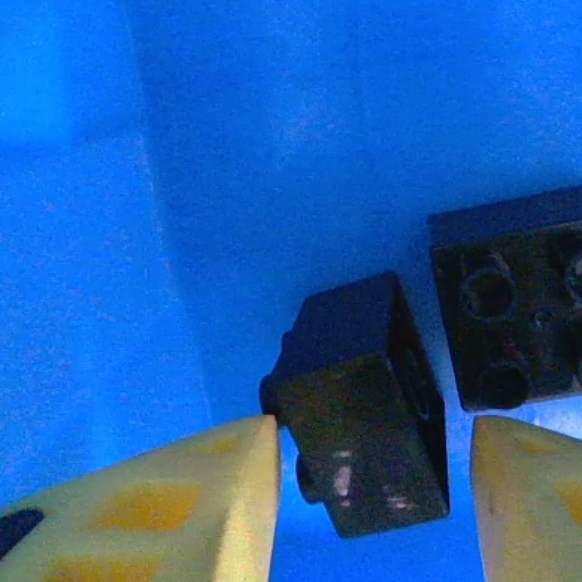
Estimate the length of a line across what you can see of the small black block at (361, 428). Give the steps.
Physical size ≈ 4.2 cm
Opposite edges: (312, 295), (397, 527)
Apparent size = sqrt((397 - 312)^2 + (527 - 295)^2) = 247 px
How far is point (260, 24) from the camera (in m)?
0.102
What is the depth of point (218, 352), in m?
0.123
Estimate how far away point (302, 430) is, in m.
0.088
